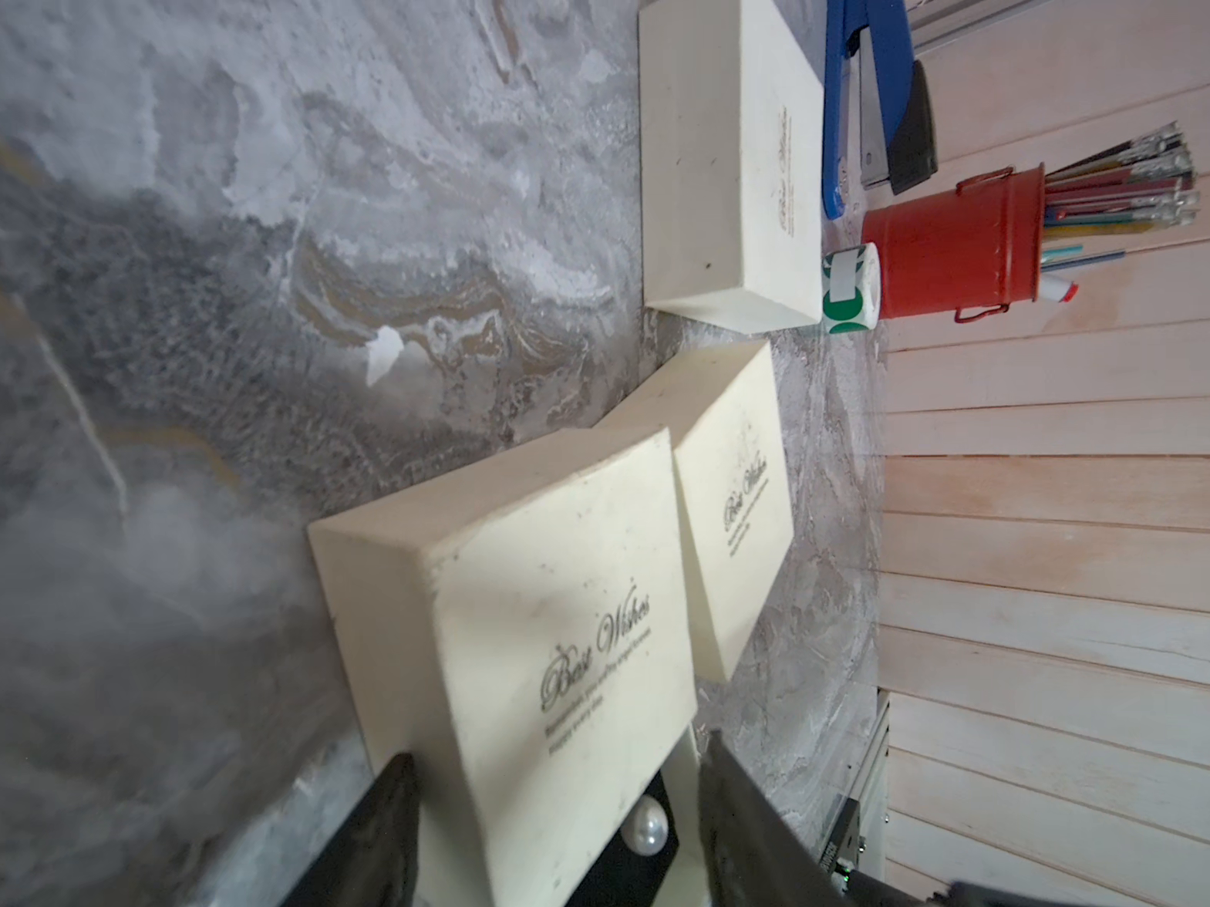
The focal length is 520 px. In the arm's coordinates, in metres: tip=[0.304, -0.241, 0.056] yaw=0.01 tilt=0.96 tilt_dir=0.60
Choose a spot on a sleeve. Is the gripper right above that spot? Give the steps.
Sleeve: at (529, 641)
Going straight down, the gripper lands at: (548, 761)
Error right in the image: about -0.006 m
Error up in the image: about 0.022 m
Image right, in the arm's axes = (cos(yaw), sin(yaw)) = (cos(0.01), sin(0.01)) = (1.000, 0.010)
Image up, in the arm's axes = (-sin(yaw), cos(yaw)) = (-0.010, 1.000)
Move = error right * image right + error up * image up = -0.006 * (1.000, 0.010) + 0.022 * (-0.010, 1.000) = (-0.006, 0.022) m
Goal = tip + move = (0.304, -0.241) + (-0.006, 0.022) = (0.298, -0.219) m
Distance to move = sqrt((-0.006)^2 + 0.022^2) = 0.023 m
Lined up (within 0.02 m)? 0.023 >= 0.02, so no
